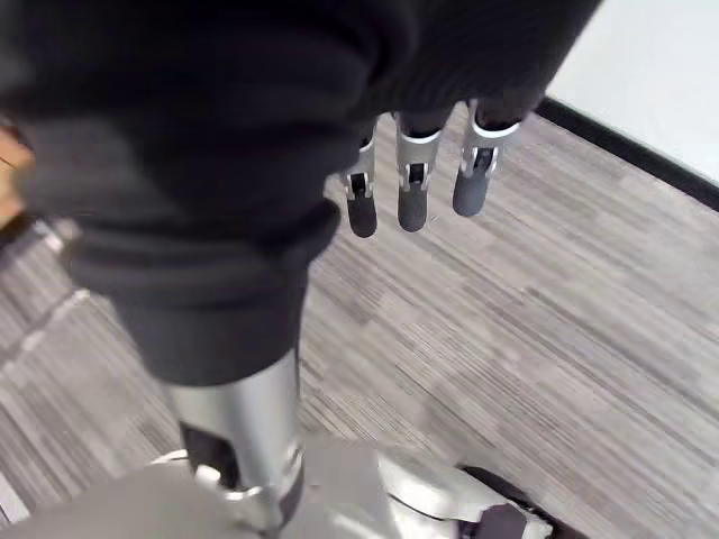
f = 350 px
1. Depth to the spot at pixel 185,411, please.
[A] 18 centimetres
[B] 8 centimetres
B
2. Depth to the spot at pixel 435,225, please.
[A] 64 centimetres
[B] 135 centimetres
A
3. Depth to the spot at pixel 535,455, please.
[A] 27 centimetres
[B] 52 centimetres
B
